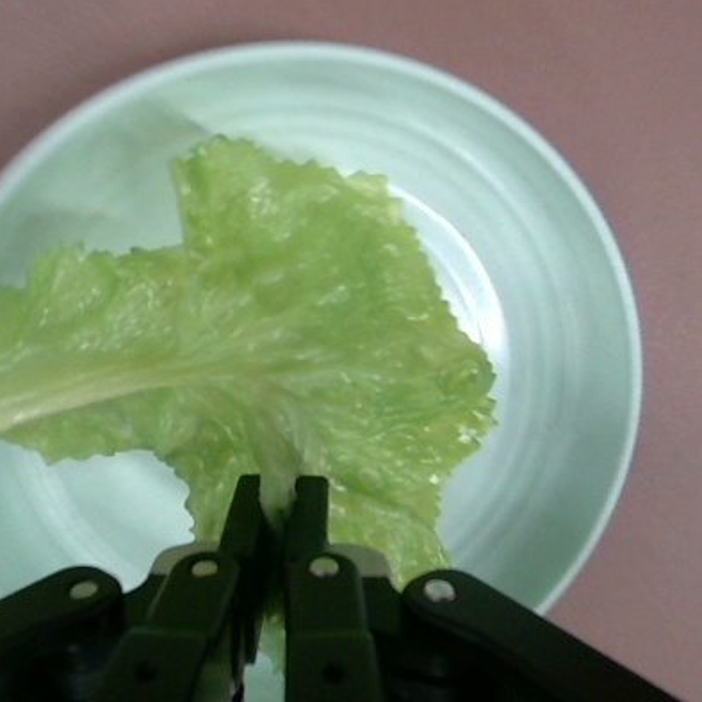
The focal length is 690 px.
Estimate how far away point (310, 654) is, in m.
0.090
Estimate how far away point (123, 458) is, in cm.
20.5
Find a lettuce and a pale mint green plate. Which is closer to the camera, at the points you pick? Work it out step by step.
Lettuce: at (289, 344), depth ≈ 17.8 cm
Pale mint green plate: at (522, 252), depth ≈ 20.4 cm
Depths: 17.8 < 20.4
Closer: lettuce
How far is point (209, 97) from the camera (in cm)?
17.4
